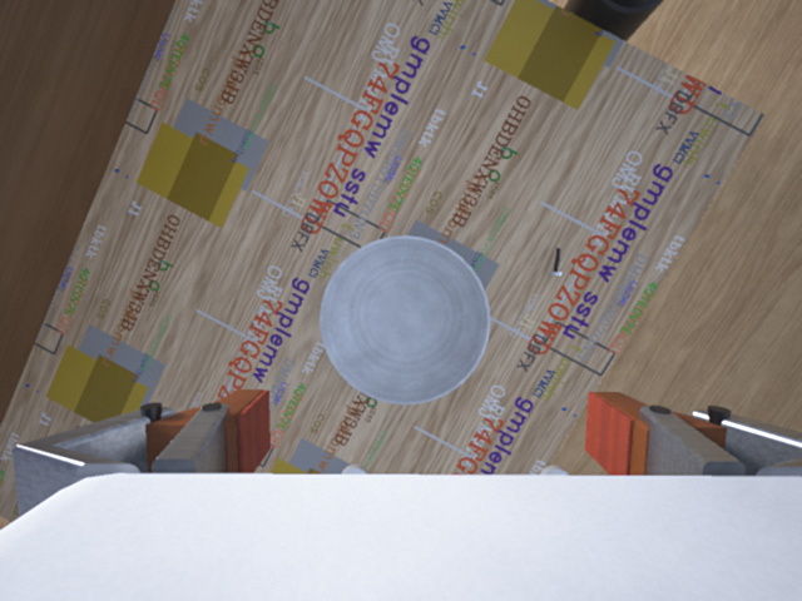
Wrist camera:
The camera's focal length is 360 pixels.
In this image, how far are the gripper's fingertips from the bolt? In mm, please.
Answer:
about 353 mm
how far is the bowl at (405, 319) off the gripper centerline, left or right? In mm, please.
Answer:
1 mm to the left
What is the vertical displacement of pixel (582, 209) from the gripper axis in the gripper's frame? In mm, please.
Answer:
112 mm up
